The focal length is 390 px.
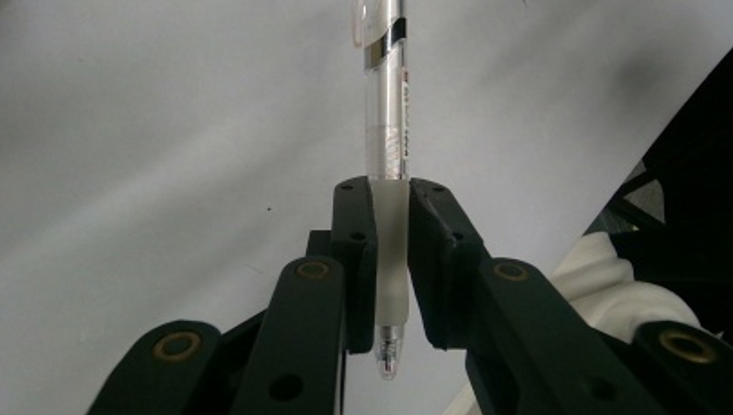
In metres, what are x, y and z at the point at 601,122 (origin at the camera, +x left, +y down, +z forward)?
(-0.139, -0.050, 0.232)

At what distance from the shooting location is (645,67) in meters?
0.257

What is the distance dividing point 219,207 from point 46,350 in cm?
5.9

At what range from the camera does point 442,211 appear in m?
0.090

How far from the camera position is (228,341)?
0.065 meters

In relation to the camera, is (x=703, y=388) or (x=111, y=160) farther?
(x=111, y=160)

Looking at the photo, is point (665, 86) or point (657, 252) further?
point (657, 252)

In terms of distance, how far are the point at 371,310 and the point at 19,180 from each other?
99 mm

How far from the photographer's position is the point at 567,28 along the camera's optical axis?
0.217 metres

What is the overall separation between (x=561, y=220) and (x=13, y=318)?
0.750 ft

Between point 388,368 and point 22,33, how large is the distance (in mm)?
133

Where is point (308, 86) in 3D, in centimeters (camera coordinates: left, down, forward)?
(2.1, -4.4, 14.2)

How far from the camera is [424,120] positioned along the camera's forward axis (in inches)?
6.59

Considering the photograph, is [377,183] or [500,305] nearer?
[500,305]

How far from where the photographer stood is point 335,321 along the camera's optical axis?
2.41 inches

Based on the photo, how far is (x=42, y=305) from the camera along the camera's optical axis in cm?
10.4

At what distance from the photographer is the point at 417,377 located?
0.540 feet
